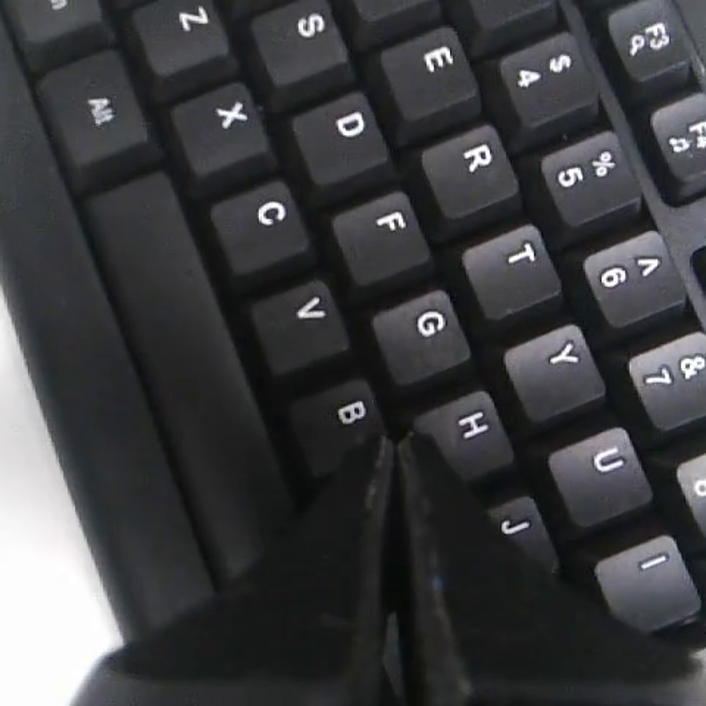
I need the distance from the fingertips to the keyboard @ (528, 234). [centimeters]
Close to 5.6 centimetres.
